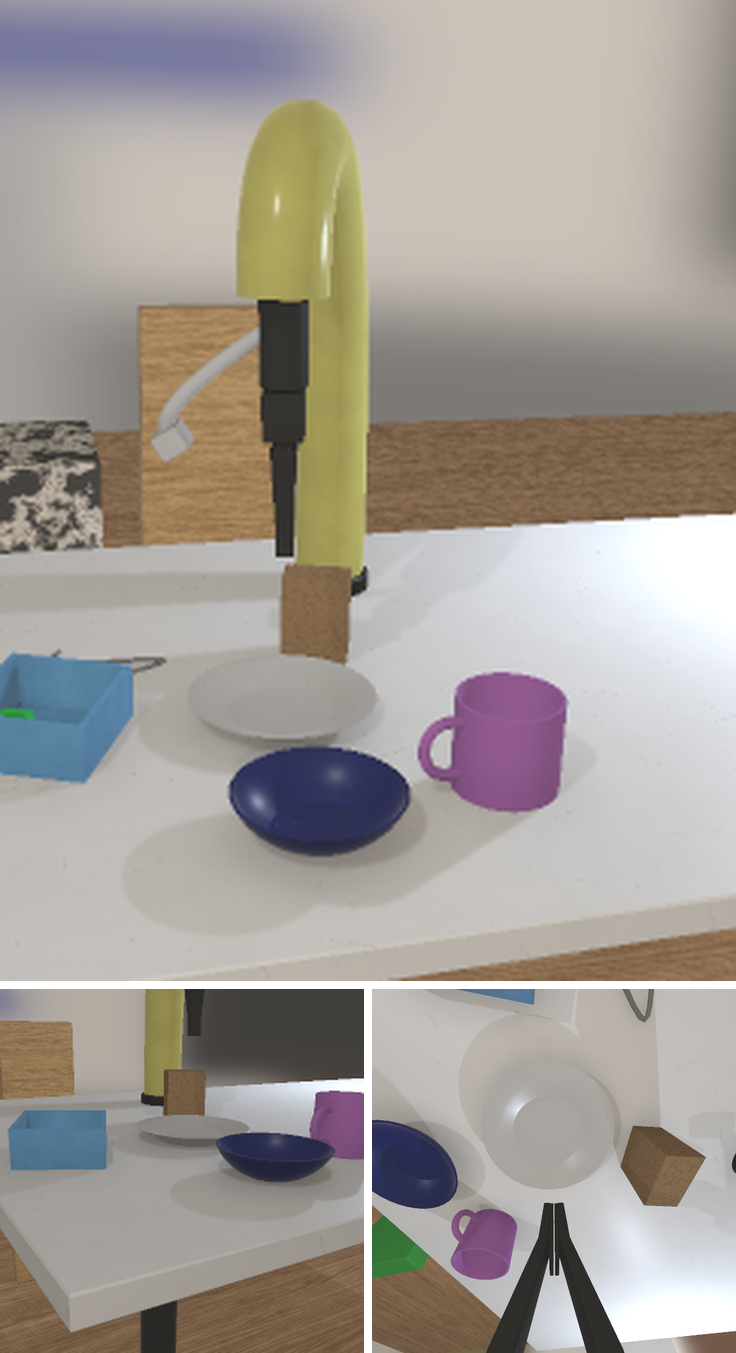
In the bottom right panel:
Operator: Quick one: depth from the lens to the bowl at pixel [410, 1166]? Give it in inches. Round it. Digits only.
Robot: 11
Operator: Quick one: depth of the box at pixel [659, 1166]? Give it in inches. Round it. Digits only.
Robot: 7
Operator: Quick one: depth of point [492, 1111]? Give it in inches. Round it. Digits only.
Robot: 9
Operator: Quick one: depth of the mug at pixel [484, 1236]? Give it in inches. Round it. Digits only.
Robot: 11
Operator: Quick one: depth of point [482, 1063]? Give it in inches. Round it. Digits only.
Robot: 8
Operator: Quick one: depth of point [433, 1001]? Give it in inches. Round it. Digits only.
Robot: 7
